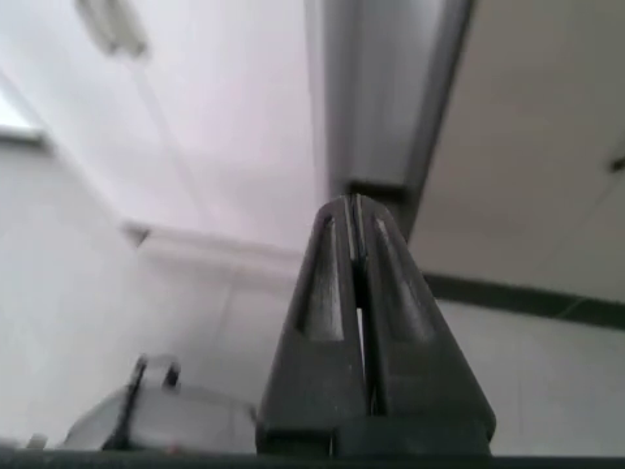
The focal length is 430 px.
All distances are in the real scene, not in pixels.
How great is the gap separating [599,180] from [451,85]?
36.1 cm

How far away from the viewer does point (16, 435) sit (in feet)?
3.46

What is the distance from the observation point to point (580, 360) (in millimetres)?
1111

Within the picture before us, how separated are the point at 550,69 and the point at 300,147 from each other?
1.372ft

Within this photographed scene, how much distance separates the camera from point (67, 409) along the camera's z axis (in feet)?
3.53

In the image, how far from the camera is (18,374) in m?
1.11

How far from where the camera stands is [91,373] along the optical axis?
1110 mm

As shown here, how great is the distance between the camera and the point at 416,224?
95.6cm

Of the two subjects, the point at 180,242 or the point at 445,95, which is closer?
the point at 445,95

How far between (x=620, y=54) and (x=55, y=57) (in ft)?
2.75

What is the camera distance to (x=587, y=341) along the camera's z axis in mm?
1127

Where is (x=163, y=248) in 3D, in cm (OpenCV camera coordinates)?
(-43.1, 3.9, 123.9)

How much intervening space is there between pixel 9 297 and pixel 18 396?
0.27m

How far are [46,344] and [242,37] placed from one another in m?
0.99

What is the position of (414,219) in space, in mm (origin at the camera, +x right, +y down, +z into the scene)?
(226, -34, 936)

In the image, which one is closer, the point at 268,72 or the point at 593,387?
the point at 268,72

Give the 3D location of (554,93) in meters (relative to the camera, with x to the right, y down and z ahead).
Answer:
(0.344, -0.201, 0.593)

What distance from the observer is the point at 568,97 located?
59.7 cm

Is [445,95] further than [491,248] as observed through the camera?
No

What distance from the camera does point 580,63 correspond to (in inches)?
21.56

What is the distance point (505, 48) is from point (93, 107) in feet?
2.34
